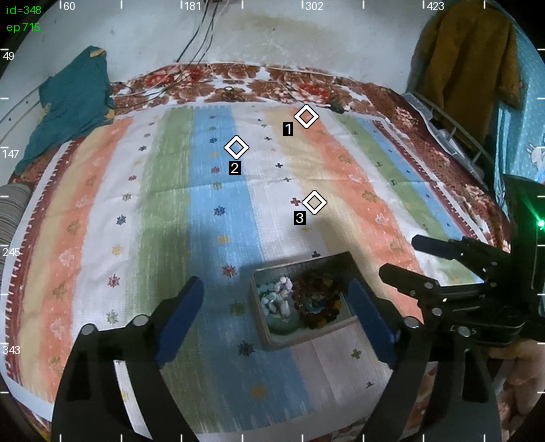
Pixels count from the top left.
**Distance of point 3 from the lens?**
~40.4 centimeters

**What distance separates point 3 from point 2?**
~23.5 centimeters

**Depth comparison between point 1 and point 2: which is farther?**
point 1

